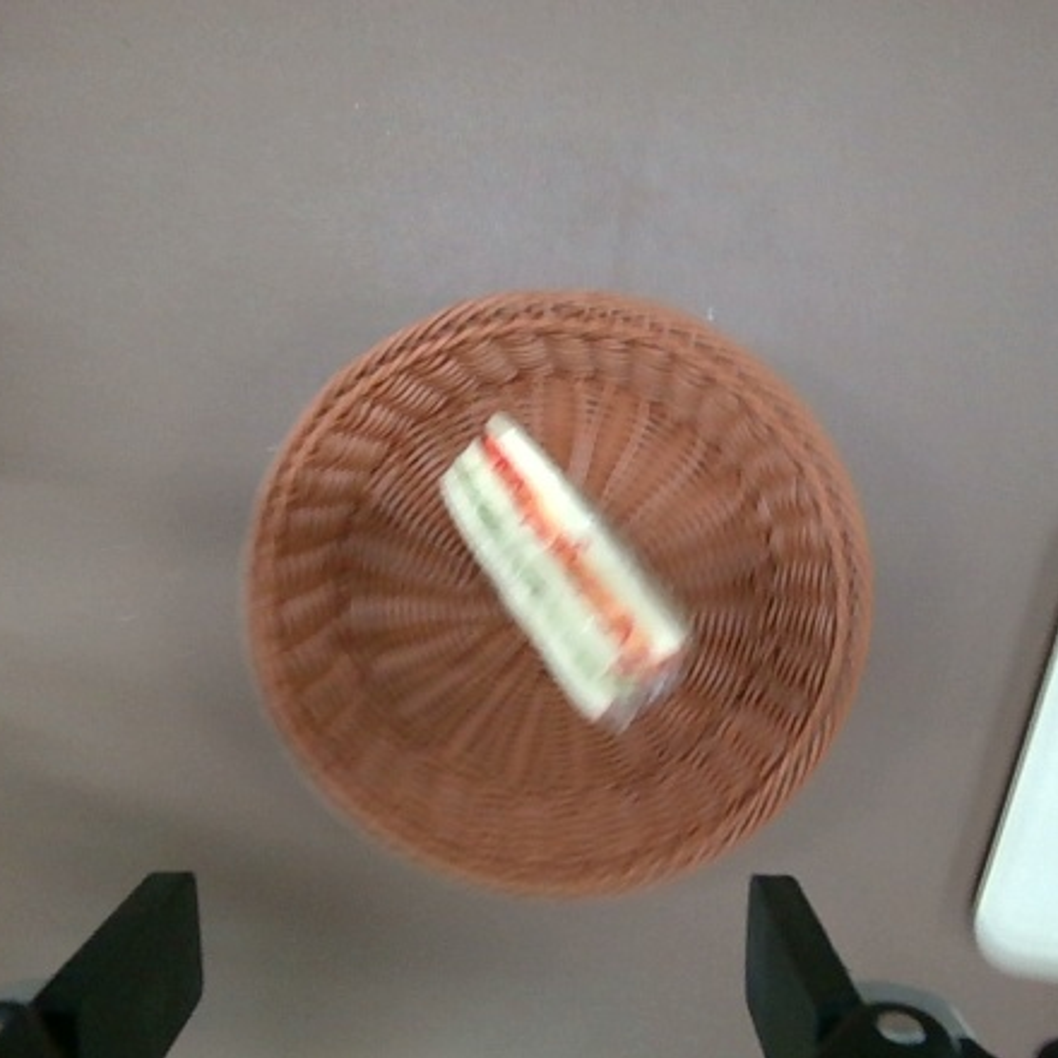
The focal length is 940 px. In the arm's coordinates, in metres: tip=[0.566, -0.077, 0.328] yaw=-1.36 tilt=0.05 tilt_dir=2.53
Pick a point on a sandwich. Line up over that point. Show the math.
Sandwich: pixel (563, 568)
Going straight down, the gripper lands at: (538, 605)
Error right in the image: about 0.010 m
Error up in the image: about 0.014 m
Image right, in the arm's axes = (cos(yaw), sin(yaw)) = (cos(-1.36), sin(-1.36)) = (0.209, -0.978)
Image up, in the arm's axes = (-sin(yaw), cos(yaw)) = (0.978, 0.209)
Move = error right * image right + error up * image up = 0.010 * (0.209, -0.978) + 0.014 * (0.978, 0.209) = (0.016, -0.007) m
Goal = tip + move = (0.566, -0.077) + (0.016, -0.007) = (0.582, -0.084) m
Length of the move = sqrt(0.016^2 + (-0.007)^2) = 0.017 m
Already lined up (within 0.02 m)? 0.017 < 0.02, so yes
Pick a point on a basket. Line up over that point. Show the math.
Basket: pixel (337, 599)
Going straight down, the gripper lands at: (538, 605)
Error right in the image: about -0.107 m
Error up in the image: about -0.016 m
Image right, in the arm's axes = (cos(yaw), sin(yaw)) = (cos(-1.36), sin(-1.36)) = (0.209, -0.978)
Image up, in the arm's axes = (-sin(yaw), cos(yaw)) = (0.978, 0.209)
Move = error right * image right + error up * image up = -0.107 * (0.209, -0.978) + (-0.016) * (0.978, 0.209) = (-0.038, 0.101) m
Goal = tip + move = (0.566, -0.077) + (-0.038, 0.101) = (0.528, 0.024) m
Length of the move = sqrt((-0.038)^2 + 0.101^2) = 0.108 m
Already lined up (within 0.02 m)? 0.108 >= 0.02, so no
